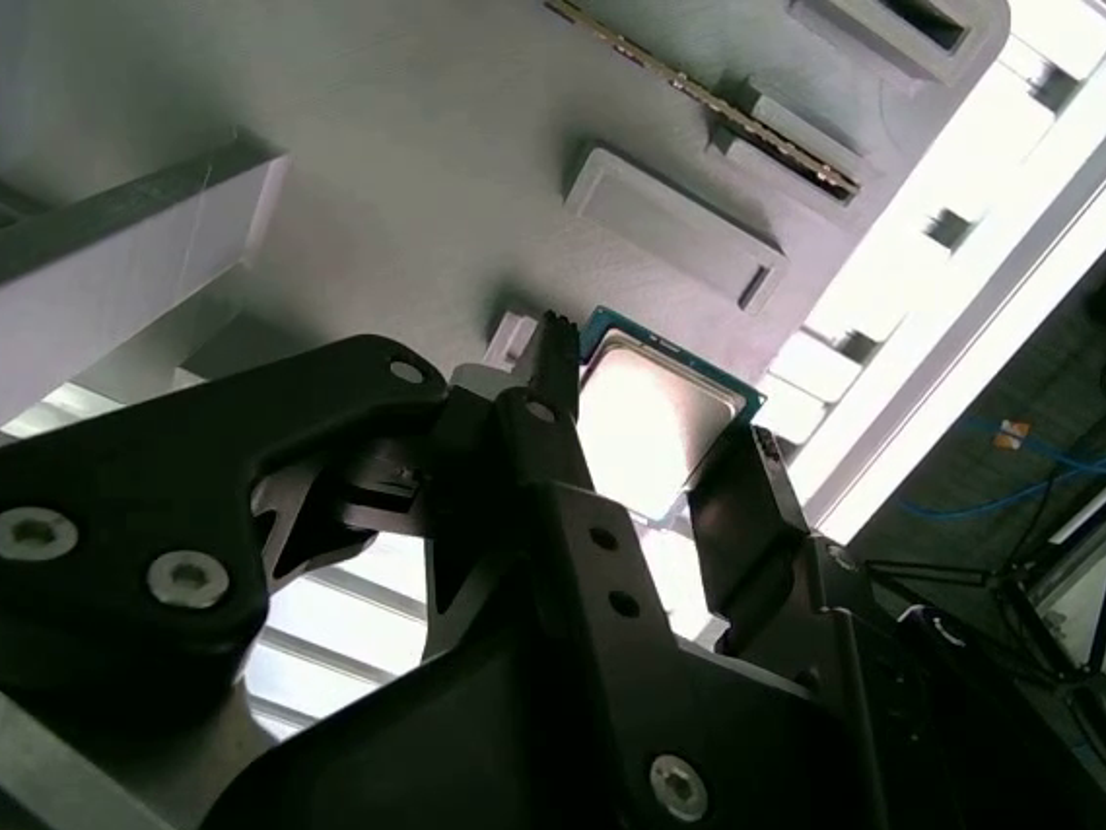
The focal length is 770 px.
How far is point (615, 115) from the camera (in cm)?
19.0
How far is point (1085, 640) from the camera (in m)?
1.221
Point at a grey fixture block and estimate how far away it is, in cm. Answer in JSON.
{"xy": [613, 193], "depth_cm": 18.9}
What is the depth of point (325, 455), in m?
0.095
